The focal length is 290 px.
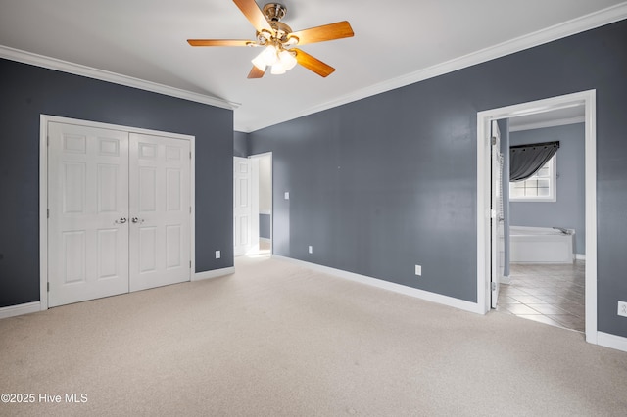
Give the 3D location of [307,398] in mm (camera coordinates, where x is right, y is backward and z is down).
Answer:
(-39, -1816, 1177)

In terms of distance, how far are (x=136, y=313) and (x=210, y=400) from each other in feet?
6.07

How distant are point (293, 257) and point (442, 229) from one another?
2880 mm

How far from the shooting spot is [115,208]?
3.69 m

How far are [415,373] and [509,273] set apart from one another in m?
3.40

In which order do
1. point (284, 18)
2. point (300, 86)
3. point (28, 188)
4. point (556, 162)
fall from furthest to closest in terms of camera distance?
1. point (556, 162)
2. point (300, 86)
3. point (28, 188)
4. point (284, 18)

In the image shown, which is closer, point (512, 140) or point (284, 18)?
point (284, 18)

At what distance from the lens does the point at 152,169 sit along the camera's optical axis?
399 centimetres

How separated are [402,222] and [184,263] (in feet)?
10.3

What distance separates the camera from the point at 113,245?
369 centimetres

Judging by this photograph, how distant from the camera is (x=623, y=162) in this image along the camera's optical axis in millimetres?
2385

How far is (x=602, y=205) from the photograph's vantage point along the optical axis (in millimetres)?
2482

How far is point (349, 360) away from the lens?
2.24 m

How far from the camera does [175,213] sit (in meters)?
4.21

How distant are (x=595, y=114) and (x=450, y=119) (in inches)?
48.3

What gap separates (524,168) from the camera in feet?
21.7

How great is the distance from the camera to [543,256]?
5566mm

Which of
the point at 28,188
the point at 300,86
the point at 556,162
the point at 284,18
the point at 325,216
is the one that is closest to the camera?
the point at 284,18

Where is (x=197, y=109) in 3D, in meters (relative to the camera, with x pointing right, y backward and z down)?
(-1.75, -4.44, -1.50)

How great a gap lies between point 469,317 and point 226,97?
4337 millimetres

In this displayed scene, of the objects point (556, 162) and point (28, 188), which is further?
point (556, 162)

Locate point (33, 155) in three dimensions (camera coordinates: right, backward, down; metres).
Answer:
(-3.02, -3.17, -0.58)
